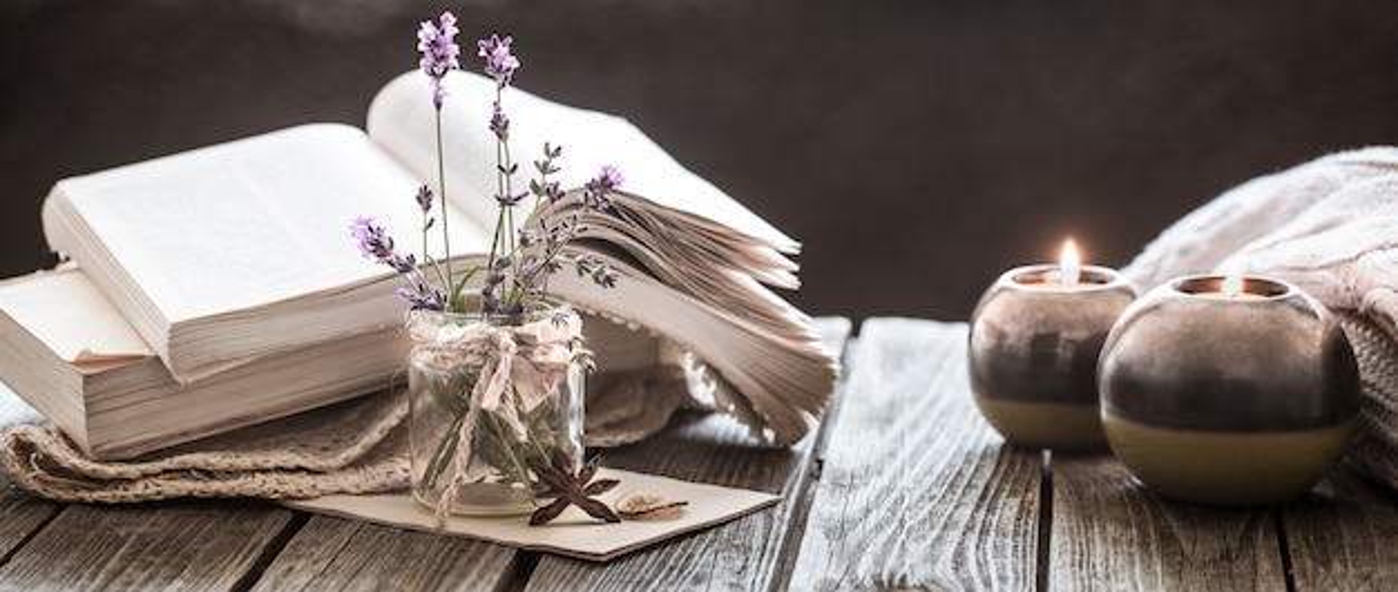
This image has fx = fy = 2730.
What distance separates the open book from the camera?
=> 91.0cm
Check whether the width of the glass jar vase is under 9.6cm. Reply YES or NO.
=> YES
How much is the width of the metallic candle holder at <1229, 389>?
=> 8.3cm
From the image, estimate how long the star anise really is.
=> 3.3cm
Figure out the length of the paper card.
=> 15.5cm
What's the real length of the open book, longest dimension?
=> 26.2cm
